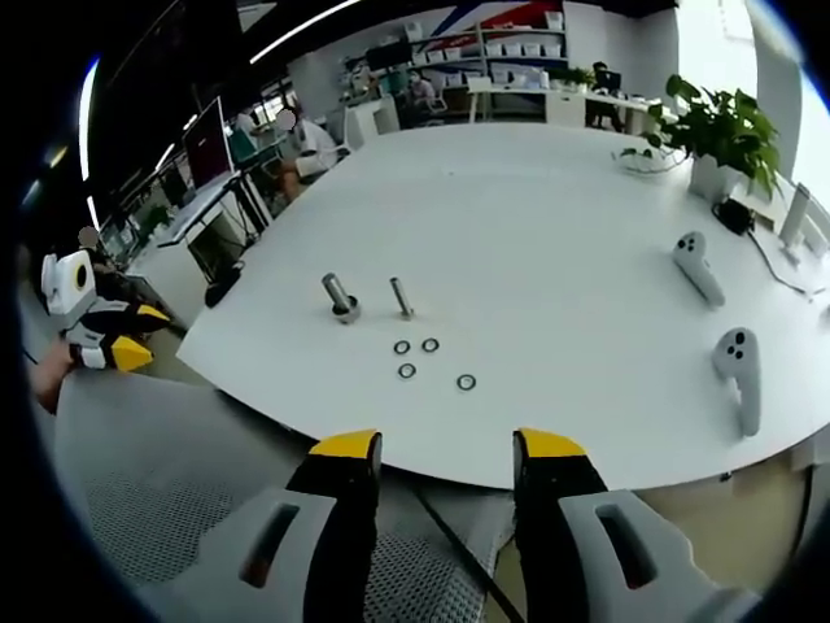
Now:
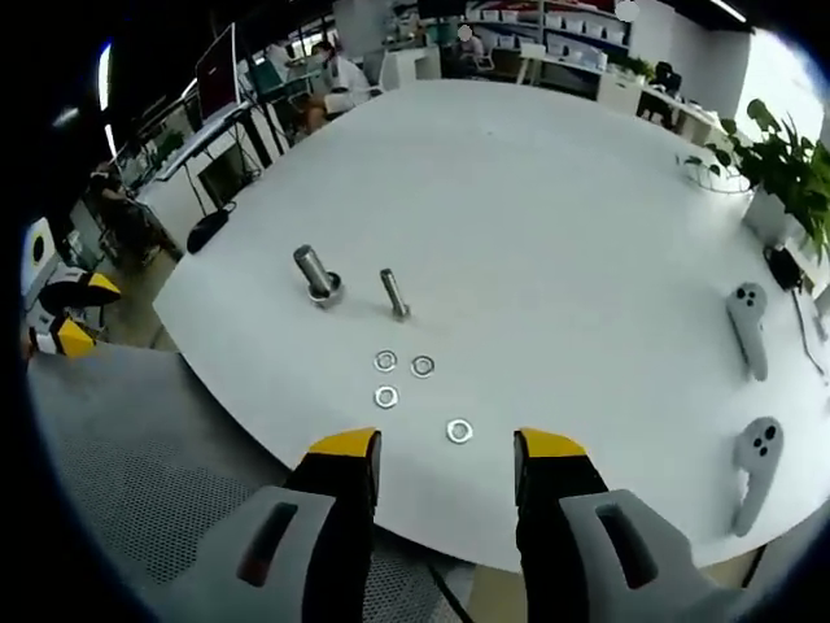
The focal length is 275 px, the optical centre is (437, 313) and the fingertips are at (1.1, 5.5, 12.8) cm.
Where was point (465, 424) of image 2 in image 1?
[471, 377]
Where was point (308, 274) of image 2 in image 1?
[333, 295]
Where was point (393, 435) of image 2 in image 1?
[415, 398]
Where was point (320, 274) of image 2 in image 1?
[342, 296]
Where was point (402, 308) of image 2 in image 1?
[408, 310]
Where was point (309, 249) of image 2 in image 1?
[333, 276]
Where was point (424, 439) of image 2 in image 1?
[439, 395]
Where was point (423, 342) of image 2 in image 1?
[429, 329]
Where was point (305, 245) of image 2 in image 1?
[330, 273]
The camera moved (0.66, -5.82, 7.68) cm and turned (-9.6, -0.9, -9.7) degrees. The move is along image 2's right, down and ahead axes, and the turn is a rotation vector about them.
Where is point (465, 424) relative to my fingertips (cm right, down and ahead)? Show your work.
Match in image 1: (471, 377)
Lens distortion: small
Corrected for the turn = (471, 377) rotated by (9.6, 0.9, 9.7) degrees = (467, 335)
Disparity in y = 335 − 424 = -89 px
Pixels from centre = 335 − 313 = 22 px
Depth = (focal length × move down − pixels from centre × move ahead) / disparity = (275 × (-5.82) − 22 × 7.68) / (-89) = (-1600.5 − 168.96) / (-89) = -1769.46 / (-89) = 19.9 cm
Right of the camera ≈ 2.2 cm
Down from the camera ≈ 8.6 cm
Offset = (right, down, depth) − fingertips = (2.2, 8.6, 19.9) − (1.1, 5.5, 12.8) = (1.1, 3.1, 7.1) cm
If I closed now, would that point be between the fingertips? no
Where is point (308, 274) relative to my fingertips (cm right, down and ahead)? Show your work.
Match in image 1: (333, 295)
Lens distortion: small
Corrected for the turn = (333, 295) rotated by (9.6, 0.9, 9.7) degrees = (343, 231)
Disparity in y = 231 − 274 = -43 px
Pixels from centre = 231 − 313 = -82 px
Depth = (focal length × move down − pixels from centre × move ahead) / disparity = (275 × (-5.82) − (-82) × 7.68) / (-43) = (-1600.5 − (-629.76)) / (-43) = -970.74 / (-43) = 22.6 cm
Right of the camera ≈ -11.6 cm
Down from the camera ≈ -3.5 cm
Offset = (right, down, depth) − fingertips = (-11.6, -3.5, 22.6) − (1.1, 5.5, 12.8) = (-12.7, -9.0, 9.8) cm
If I closed now, would that point be between the fingertips? no
